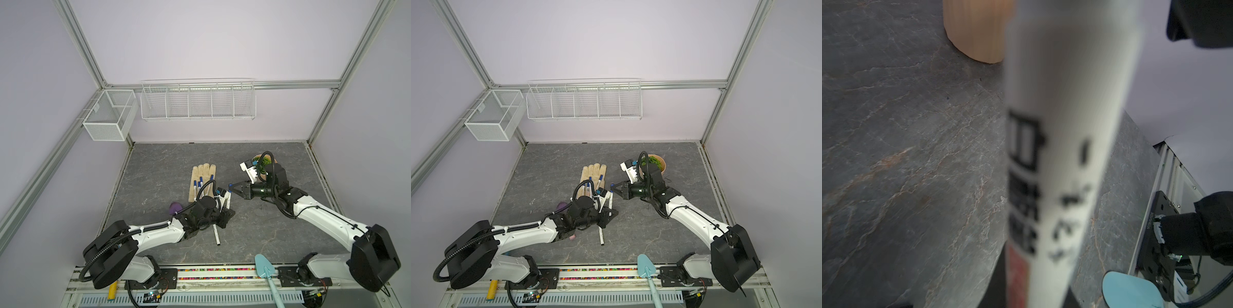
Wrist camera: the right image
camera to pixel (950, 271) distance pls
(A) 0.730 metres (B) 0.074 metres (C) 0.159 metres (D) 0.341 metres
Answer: (C) 0.159 metres
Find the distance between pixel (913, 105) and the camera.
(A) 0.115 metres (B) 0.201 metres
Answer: (B) 0.201 metres
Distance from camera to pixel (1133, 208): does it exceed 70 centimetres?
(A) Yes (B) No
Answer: (B) No
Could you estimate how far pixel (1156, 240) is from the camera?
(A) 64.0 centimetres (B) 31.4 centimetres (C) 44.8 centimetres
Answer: (B) 31.4 centimetres
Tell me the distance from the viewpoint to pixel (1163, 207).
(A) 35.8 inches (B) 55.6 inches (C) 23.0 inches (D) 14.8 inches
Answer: (D) 14.8 inches
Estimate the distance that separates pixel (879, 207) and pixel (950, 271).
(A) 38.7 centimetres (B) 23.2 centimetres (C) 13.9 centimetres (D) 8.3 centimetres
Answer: (D) 8.3 centimetres
